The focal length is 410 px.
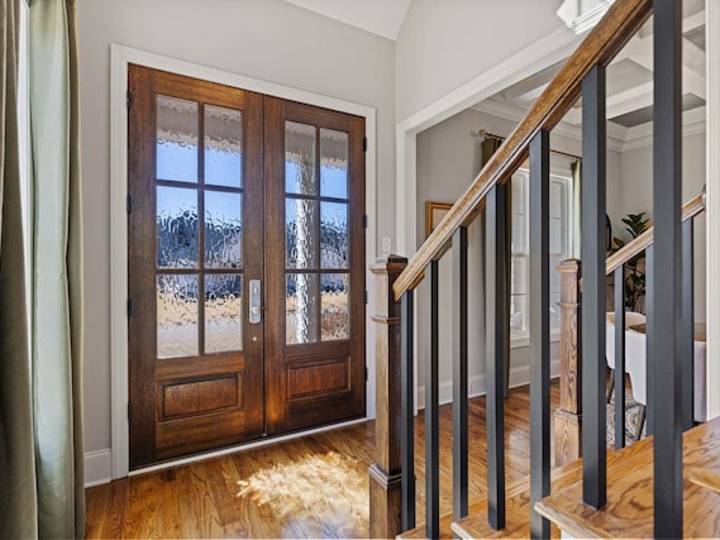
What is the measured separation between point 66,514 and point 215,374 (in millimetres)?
997

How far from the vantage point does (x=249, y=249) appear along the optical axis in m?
2.60

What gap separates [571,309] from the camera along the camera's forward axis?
1.86 m

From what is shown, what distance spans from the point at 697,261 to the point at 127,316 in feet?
16.4

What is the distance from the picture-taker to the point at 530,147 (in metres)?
0.85

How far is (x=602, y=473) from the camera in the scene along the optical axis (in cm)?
72

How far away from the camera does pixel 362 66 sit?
3053 millimetres

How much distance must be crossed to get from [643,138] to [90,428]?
233 inches

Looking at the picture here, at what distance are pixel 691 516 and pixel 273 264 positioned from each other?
7.59 feet

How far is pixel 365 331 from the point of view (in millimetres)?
3057

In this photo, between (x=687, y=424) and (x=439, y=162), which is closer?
(x=687, y=424)

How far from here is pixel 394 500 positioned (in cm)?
137

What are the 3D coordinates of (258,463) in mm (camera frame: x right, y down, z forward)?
(-593, 1135, 2405)

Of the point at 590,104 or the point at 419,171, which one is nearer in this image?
the point at 590,104

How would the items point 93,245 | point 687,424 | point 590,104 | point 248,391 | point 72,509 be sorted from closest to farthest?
point 590,104
point 687,424
point 72,509
point 93,245
point 248,391

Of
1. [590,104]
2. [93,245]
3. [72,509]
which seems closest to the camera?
[590,104]

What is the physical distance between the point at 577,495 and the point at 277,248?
2210 millimetres

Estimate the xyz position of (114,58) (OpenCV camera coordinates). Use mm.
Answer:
(-1345, -1157, 2250)

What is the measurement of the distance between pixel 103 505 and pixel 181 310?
1.02 meters

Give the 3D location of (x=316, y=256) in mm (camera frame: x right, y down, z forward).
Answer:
(-298, -96, 2844)

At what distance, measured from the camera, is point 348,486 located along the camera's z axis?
215 centimetres

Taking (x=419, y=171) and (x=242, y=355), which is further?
(x=419, y=171)

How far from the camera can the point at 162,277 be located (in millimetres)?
2383
